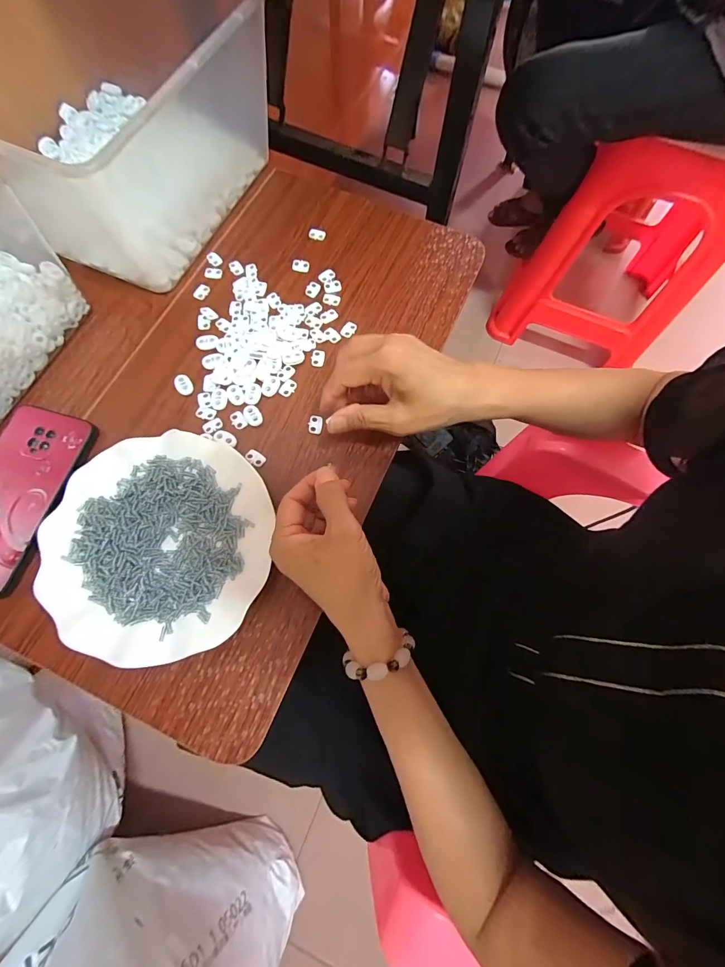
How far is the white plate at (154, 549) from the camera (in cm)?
32.0
